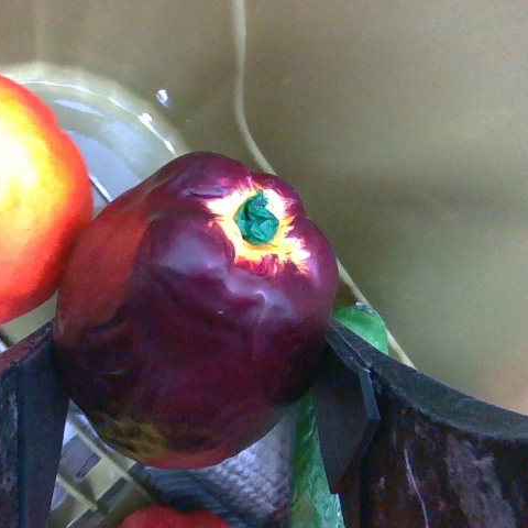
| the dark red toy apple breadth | 2.8 inches |
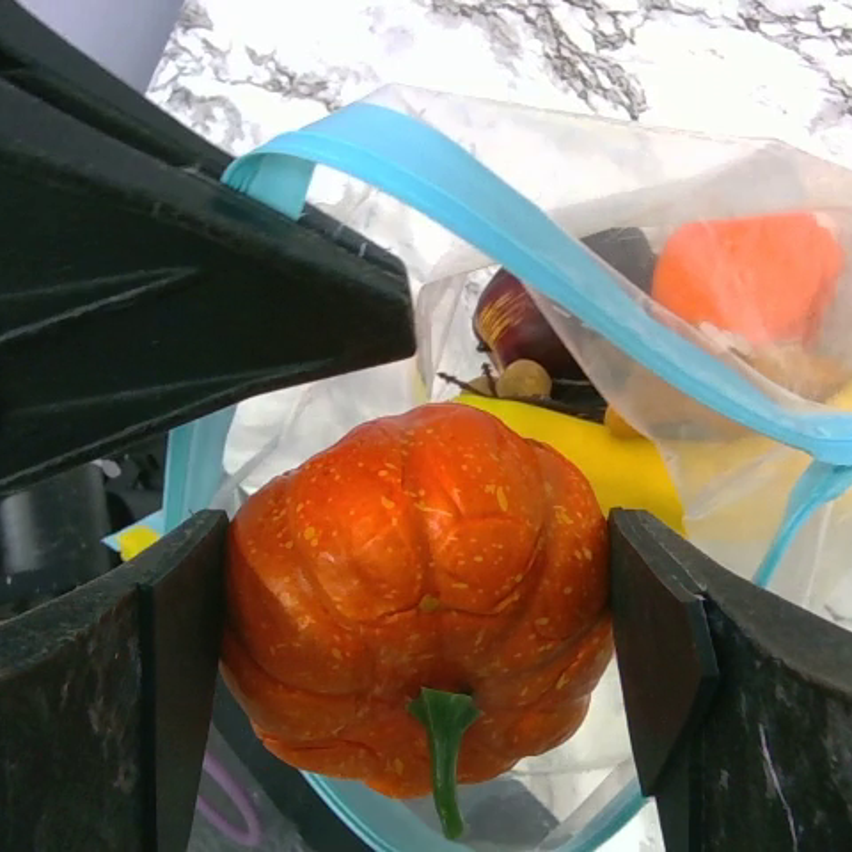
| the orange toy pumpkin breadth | 2.5 inches |
